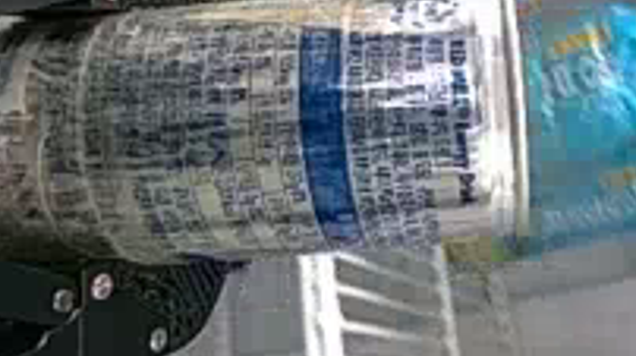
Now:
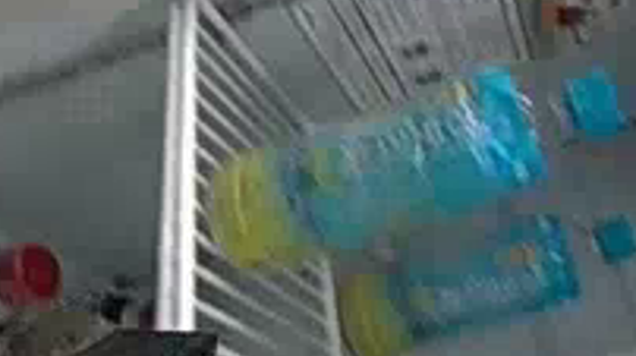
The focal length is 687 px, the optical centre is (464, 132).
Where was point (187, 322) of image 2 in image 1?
[326, 271]
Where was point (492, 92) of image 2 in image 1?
[629, 41]
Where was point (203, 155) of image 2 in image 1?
hidden
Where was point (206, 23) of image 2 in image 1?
out of view
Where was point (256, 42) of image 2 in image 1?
out of view
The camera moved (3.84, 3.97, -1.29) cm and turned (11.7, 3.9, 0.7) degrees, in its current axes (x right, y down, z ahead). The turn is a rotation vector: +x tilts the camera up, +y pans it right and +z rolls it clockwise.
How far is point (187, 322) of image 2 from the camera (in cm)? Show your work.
Match in image 1: (326, 271)
Lens distortion: small
With the camera's turn undone = (326, 271) rotated by (-11.7, -3.9, -0.7) degrees = (268, 432)
Shift in y = 432 - 322 = 110 px
Pixels from centre = 432 - 132 = 300 px
Depth = (focal length * move down - pixels from centre * move ahead) / shift = (687 * 3.97 - 300 * (-1.29)) / 110 = (2727.39 - (-387)) / 110 = 3114.39 / 110 = 28.3 cm
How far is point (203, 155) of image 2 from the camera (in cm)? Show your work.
Match in image 1: hidden, so can't triangulate
Depth by eye ≈ 35.3 cm
